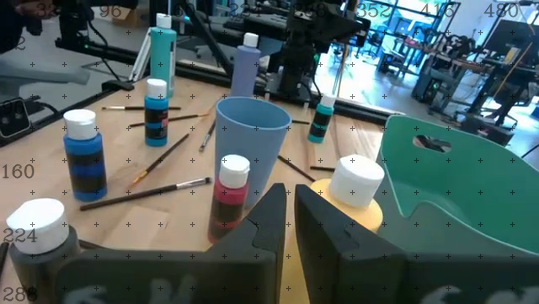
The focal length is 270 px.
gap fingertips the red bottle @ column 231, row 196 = 15.3 centimetres
